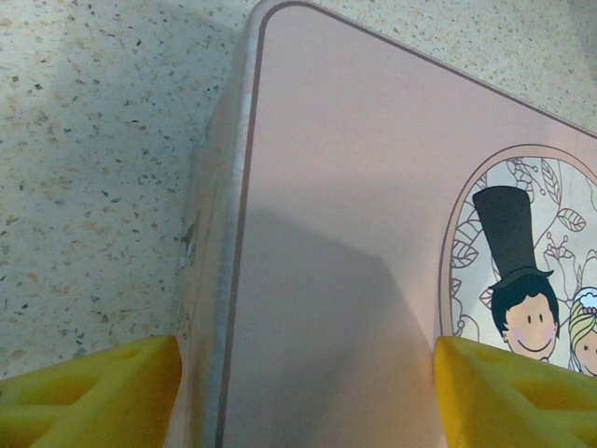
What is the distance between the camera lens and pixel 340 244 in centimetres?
8.9

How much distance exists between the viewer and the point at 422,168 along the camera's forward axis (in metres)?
0.105

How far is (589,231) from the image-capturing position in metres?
0.136

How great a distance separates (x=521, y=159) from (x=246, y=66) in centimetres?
9.9

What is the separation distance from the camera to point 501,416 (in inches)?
2.45

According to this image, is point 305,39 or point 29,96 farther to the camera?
point 29,96

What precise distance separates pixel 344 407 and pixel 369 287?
1.11 inches

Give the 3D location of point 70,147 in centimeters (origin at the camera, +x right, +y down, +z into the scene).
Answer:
(-9.0, -3.0, 14.2)

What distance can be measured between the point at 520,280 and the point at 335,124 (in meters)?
0.077

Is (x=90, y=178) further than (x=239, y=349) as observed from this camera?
Yes

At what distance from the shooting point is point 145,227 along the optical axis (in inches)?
5.84

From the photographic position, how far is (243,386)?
7.4cm

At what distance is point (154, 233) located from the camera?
0.149m

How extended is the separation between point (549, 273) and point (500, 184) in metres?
0.035

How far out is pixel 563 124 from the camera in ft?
0.466

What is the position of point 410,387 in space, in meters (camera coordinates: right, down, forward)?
(0.028, 0.041, 0.090)

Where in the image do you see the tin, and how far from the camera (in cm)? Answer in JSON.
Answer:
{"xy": [354, 243], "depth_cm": 9.0}

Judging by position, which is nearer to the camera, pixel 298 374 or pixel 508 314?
pixel 298 374
